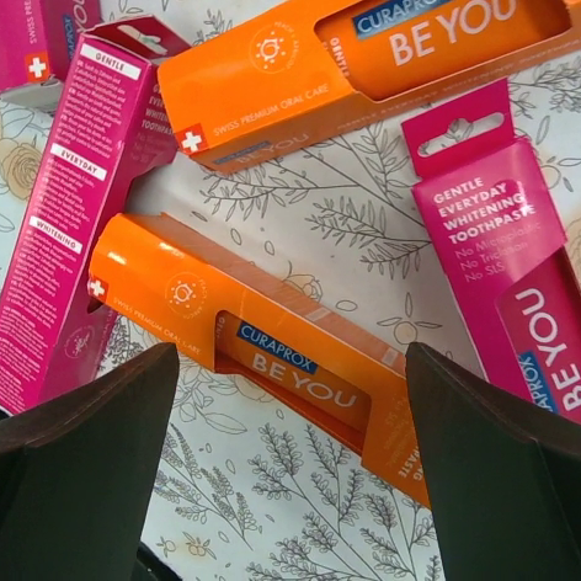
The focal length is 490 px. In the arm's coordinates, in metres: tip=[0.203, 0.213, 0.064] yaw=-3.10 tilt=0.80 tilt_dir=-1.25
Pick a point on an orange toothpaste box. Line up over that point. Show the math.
Orange toothpaste box: at (229, 315)
Going straight down, the gripper lands at: (303, 342)
Offset right in the picture ≈ -0.030 m
Offset up in the picture ≈ 0.007 m
Picture right, in the arm's axes = (cos(yaw), sin(yaw)) = (cos(-3.10), sin(-3.10)) = (-0.999, -0.042)
Picture up, in the arm's axes = (-sin(yaw), cos(yaw)) = (0.042, -0.999)
Move = offset right × picture right + offset up × picture up = -0.030 × (-0.999, -0.042) + 0.007 × (0.042, -0.999) = (0.030, -0.006) m
New position = tip + move = (0.203, 0.213) + (0.030, -0.006) = (0.233, 0.207) m
Length of the move = √(0.030² + (-0.006)²) = 0.031 m
Lined up before moving (within 0.02 m)? 0.031 ≥ 0.02, so no
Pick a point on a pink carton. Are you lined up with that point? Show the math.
Pink carton: at (481, 193)
Going straight down, the gripper lands at: (303, 342)
Offset right in the picture ≈ 0.055 m
Offset up in the picture ≈ 0.048 m
Picture right, in the arm's axes = (cos(yaw), sin(yaw)) = (cos(-3.10), sin(-3.10)) = (-0.999, -0.042)
Picture up, in the arm's axes = (-sin(yaw), cos(yaw)) = (0.042, -0.999)
Move = offset right × picture right + offset up × picture up = 0.055 × (-0.999, -0.042) + 0.048 × (0.042, -0.999) = (-0.053, -0.050) m
New position = tip + move = (0.203, 0.213) + (-0.053, -0.050) = (0.150, 0.163) m
Length of the move = √((-0.053)² + (-0.050)²) = 0.073 m
Lined up (within 0.02 m)? 0.073 ≥ 0.02, so no
